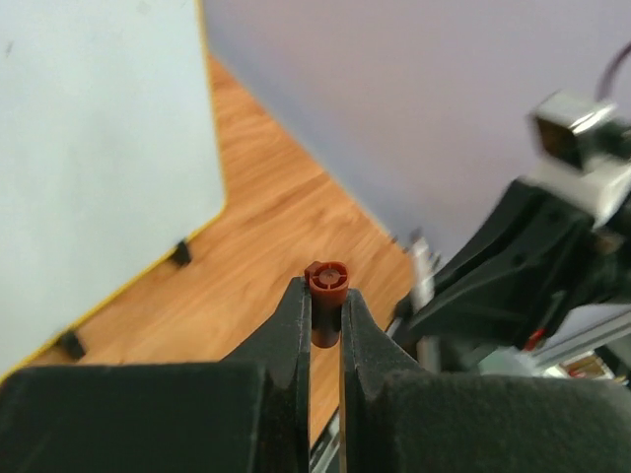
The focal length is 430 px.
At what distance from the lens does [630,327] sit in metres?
0.68

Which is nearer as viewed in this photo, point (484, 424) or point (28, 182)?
point (484, 424)

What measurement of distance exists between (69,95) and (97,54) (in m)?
0.04

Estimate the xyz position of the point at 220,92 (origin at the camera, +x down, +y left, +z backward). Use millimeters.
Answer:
(-257, 169, -764)

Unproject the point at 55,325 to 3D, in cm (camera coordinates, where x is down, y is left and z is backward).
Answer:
(7.7, 22.3, -36.9)

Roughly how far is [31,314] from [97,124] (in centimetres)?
16.6

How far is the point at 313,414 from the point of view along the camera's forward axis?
1.622 ft

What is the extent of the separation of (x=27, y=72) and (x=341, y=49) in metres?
0.57

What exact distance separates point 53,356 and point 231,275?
0.21 meters

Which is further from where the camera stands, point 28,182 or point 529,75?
point 529,75

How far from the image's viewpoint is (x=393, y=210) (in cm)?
85.7

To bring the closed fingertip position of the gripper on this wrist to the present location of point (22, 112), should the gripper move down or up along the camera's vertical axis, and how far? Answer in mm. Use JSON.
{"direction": "up", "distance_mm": 109}

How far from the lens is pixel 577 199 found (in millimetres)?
251

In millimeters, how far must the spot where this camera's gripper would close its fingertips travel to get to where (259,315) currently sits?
402

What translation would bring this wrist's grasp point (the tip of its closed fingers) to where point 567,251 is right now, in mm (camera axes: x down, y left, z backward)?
(-11, -143, -94)

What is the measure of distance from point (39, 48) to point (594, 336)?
0.85 m

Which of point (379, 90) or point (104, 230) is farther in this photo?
point (379, 90)

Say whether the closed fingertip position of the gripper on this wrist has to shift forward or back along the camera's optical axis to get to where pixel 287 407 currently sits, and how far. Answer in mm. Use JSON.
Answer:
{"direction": "back", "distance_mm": 103}

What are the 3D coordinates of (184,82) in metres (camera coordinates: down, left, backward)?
(-0.163, 0.138, -0.455)

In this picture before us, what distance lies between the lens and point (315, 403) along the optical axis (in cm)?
50.5

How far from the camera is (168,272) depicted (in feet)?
1.64

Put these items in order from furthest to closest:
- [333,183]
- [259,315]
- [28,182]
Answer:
[333,183], [259,315], [28,182]

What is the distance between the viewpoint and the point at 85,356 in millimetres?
403

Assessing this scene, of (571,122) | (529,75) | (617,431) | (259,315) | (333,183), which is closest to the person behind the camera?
(617,431)

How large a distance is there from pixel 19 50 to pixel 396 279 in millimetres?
589

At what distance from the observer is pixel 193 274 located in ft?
1.70

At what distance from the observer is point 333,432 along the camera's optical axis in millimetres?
497
